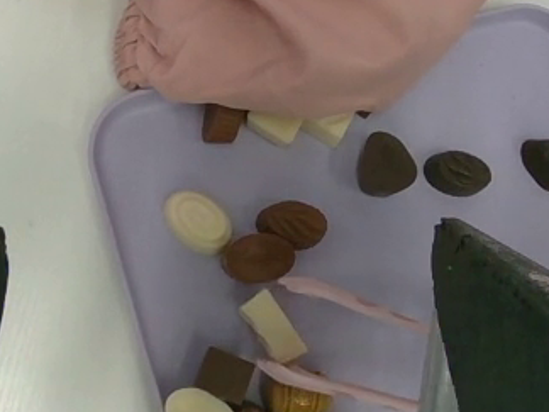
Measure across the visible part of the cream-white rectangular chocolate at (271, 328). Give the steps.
True size ≈ 3.5 cm
Endpoints: (252, 299), (293, 359)
Size in the image = √((293 - 252)² + (359 - 299)²) = 73 px
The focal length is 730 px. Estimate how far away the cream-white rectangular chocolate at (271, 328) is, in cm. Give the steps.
Distance from the camera = focal length × true size / size in the image = 730 × 3.5 / 73 = 35.0 cm
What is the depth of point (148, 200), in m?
0.375
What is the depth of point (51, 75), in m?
0.387
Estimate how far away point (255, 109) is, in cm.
36.3
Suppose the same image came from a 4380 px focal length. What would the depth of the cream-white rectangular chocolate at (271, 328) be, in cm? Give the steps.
Distance from the camera = focal length × true size / size in the image = 4380 × 3.5 / 73 = 210.0 cm
